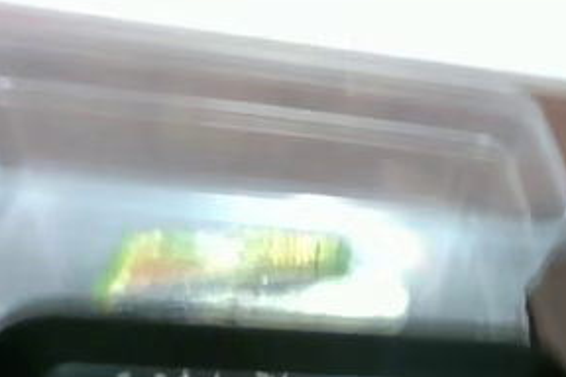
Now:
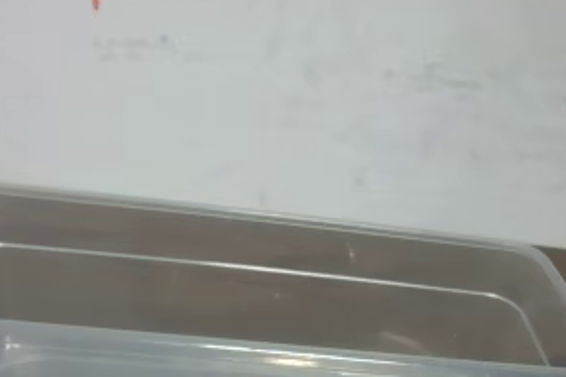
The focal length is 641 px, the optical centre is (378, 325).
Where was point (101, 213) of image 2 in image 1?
[102, 50]
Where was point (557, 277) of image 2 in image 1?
[544, 130]
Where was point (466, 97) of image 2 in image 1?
out of view
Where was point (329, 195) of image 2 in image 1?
[329, 20]
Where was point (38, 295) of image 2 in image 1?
[49, 132]
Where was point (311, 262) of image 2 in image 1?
[310, 103]
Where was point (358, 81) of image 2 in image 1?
out of view
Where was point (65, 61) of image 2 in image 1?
out of view
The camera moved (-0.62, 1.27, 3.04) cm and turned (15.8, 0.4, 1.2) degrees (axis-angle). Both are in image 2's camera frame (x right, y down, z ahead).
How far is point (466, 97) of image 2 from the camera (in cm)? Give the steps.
Match in image 1: out of view, so can't triangulate
Estimated depth ≈ 54.9 cm
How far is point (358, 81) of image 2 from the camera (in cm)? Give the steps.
Match in image 1: out of view, so can't triangulate
Estimated depth ≈ 53.9 cm
